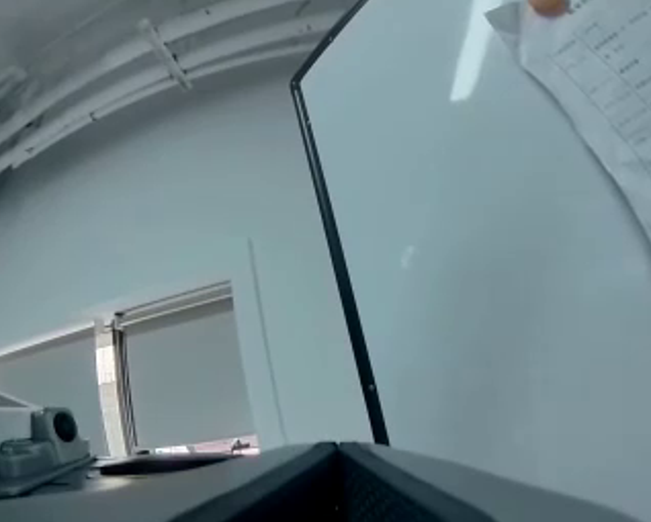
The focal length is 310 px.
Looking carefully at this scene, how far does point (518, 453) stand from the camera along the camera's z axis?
0.582 feet

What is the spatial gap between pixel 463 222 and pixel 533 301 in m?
0.08

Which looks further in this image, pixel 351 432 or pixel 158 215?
pixel 158 215

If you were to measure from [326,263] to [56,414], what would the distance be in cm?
107.1

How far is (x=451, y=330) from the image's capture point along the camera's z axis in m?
0.23

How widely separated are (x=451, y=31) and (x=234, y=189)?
1.25 metres

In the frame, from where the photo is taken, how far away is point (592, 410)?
146 mm

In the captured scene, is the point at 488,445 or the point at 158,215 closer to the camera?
the point at 488,445

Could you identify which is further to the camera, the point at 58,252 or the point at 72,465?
the point at 58,252

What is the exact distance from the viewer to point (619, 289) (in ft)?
0.48

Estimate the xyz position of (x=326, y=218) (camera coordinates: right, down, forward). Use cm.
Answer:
(0.1, -5.2, 37.1)

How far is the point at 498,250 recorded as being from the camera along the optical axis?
0.693ft

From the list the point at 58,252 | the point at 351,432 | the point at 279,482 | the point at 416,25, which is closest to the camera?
the point at 279,482

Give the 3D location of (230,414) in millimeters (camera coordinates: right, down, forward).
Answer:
(-408, 641, 1176)

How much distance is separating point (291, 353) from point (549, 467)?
0.98 meters

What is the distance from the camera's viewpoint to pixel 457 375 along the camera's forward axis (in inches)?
8.92

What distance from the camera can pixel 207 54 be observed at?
1.35 metres

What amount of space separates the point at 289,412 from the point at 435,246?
0.95 meters

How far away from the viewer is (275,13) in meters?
1.31

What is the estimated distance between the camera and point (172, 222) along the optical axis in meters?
1.37

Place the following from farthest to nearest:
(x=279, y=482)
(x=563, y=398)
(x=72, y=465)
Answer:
(x=563, y=398) > (x=72, y=465) > (x=279, y=482)

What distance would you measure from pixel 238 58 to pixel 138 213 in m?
0.93

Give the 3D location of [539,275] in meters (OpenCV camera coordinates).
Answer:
(0.147, 0.007, 0.186)
